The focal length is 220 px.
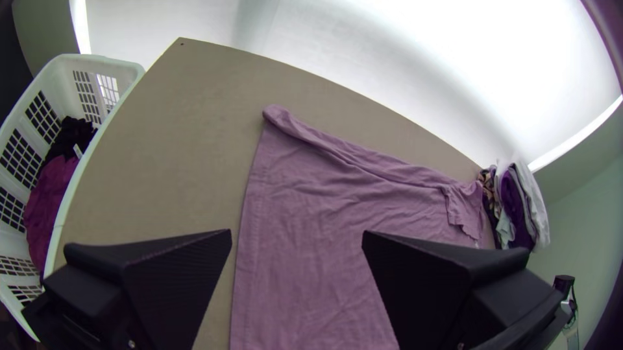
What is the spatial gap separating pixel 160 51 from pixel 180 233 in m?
0.51

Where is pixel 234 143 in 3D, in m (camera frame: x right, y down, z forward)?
(-0.090, -0.052, 0.317)

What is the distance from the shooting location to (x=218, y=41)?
1.456 feet

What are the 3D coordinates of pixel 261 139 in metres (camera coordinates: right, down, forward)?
(-0.053, -0.061, 0.334)

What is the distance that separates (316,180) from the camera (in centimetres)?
33.7

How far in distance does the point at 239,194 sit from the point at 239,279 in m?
0.11

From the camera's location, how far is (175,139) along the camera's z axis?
0.29m

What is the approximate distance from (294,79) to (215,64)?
0.16m

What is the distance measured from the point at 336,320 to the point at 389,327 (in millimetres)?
103

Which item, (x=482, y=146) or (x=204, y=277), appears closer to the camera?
(x=204, y=277)

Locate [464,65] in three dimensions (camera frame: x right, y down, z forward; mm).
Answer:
(428, -289, 392)

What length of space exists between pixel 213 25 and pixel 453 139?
81.4 cm

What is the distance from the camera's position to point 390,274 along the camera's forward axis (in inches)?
3.15

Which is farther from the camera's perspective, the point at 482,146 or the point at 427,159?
the point at 482,146

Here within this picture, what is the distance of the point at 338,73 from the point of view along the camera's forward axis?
0.51 meters

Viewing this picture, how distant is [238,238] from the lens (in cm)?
26.6

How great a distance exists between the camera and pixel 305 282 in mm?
270

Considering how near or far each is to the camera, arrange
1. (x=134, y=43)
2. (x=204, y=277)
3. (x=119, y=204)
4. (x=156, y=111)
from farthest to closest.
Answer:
(x=134, y=43) → (x=156, y=111) → (x=119, y=204) → (x=204, y=277)

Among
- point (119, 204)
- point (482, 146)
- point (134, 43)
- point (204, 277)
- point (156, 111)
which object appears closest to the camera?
point (204, 277)

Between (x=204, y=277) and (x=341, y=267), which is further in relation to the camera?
(x=341, y=267)

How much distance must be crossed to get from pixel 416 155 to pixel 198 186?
447 mm

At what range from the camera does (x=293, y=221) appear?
297 millimetres

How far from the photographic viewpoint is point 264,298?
0.805ft
